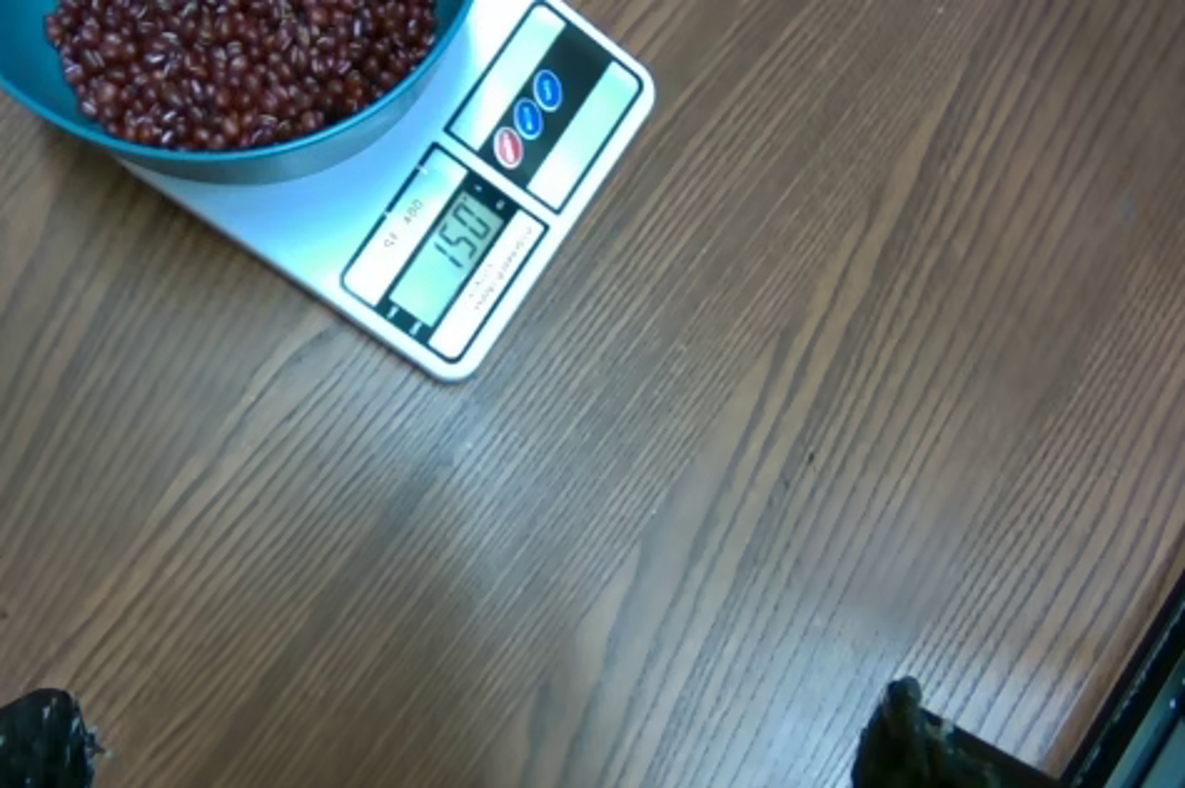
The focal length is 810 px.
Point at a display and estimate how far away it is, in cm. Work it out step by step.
Location: (462, 238)
Edges: (412, 312), (484, 204)
Span in pixels = sqrt((484 - 412)^2 + (312 - 204)^2) = 130 px
Physical span: about 5.1 cm
Distance = focal length * physical span / span in pixels = 810 * 5.1 / 130 = 31.8 cm
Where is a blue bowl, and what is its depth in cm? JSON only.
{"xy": [313, 153], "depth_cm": 25.1}
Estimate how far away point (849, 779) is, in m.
0.33
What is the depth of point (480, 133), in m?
0.32
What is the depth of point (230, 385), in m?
0.32
